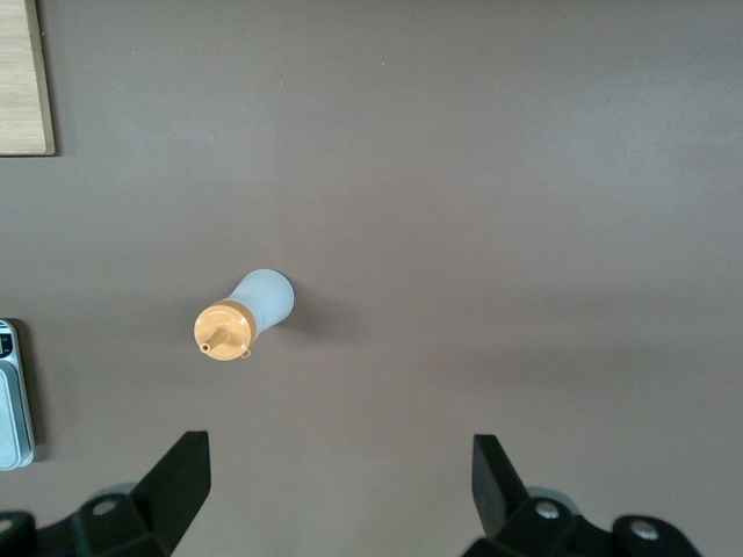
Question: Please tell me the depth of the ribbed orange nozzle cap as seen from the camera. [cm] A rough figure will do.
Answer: 41 centimetres

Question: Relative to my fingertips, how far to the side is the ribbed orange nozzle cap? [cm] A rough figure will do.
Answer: Left by 12 centimetres

